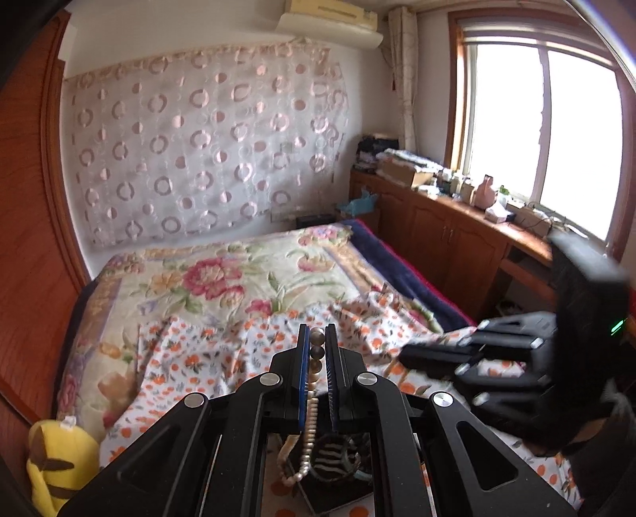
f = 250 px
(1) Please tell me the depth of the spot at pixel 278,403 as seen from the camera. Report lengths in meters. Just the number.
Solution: 0.07
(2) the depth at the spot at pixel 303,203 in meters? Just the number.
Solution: 2.06
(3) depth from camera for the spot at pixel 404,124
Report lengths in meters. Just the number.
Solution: 1.68
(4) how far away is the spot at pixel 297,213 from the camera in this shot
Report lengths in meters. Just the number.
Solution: 2.08
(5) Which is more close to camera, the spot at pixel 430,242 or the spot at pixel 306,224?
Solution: spot at pixel 430,242
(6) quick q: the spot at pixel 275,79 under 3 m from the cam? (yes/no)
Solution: Yes.
